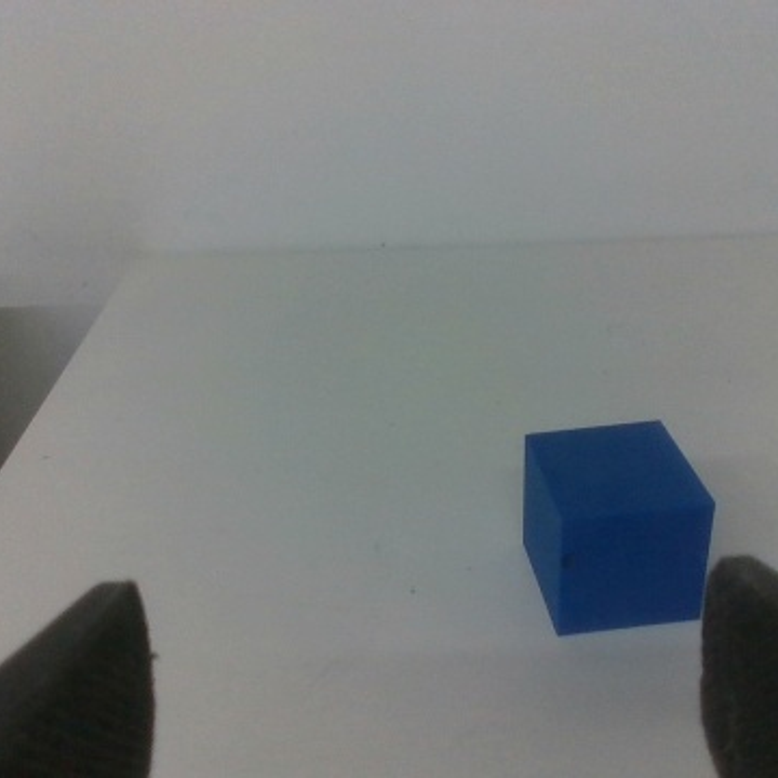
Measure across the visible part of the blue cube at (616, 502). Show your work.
Real span ≈ 6.9 cm
Opposite edges: (608, 427), (630, 627)
Span in the image = sqrt((630 - 608)^2 + (627 - 427)^2) = 201 px
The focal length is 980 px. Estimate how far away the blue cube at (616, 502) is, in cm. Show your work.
Depth = focal length * real span / span in the image = 980 * 6.9 / 201 = 33.6 cm
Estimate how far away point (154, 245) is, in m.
0.65
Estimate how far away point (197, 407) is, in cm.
48.2
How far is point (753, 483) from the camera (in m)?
0.40
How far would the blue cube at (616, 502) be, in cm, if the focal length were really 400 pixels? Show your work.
Depth = focal length * real span / span in the image = 400 * 6.9 / 201 = 13.7 cm
